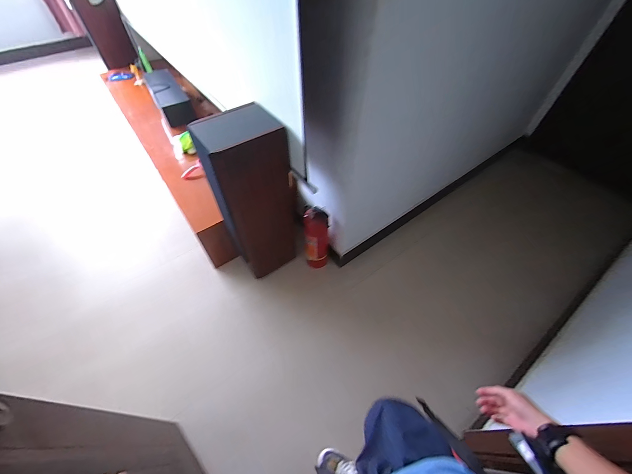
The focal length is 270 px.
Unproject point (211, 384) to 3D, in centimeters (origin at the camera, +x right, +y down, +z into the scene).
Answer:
(-69.7, 98.3, 181.9)

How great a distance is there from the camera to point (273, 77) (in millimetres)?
1688

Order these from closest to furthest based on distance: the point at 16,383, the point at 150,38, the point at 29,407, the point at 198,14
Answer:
the point at 29,407, the point at 16,383, the point at 198,14, the point at 150,38

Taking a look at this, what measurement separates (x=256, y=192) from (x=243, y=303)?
100.6 centimetres

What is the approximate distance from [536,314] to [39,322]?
2.701 metres

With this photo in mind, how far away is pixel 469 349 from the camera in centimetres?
132.7

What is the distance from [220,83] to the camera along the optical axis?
1816mm

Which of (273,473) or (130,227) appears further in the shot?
(130,227)

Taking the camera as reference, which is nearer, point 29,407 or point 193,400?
point 29,407

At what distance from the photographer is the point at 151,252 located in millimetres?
2286

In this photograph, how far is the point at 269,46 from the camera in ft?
5.423

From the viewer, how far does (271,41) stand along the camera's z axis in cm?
163.4

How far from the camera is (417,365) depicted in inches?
60.88

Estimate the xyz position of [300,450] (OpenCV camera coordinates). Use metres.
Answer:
(-0.092, 1.290, 1.657)

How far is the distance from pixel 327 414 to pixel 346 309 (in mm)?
656

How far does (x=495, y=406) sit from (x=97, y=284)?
8.313 ft

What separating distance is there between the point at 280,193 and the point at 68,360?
1.668m

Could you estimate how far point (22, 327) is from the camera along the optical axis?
5.570ft

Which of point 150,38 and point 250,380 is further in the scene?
point 150,38

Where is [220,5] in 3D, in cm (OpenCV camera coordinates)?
(-60.2, -145.4, 171.6)

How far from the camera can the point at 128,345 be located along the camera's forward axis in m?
1.786

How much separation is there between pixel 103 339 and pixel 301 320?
4.196ft

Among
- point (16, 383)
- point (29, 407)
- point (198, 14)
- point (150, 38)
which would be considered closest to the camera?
point (29, 407)
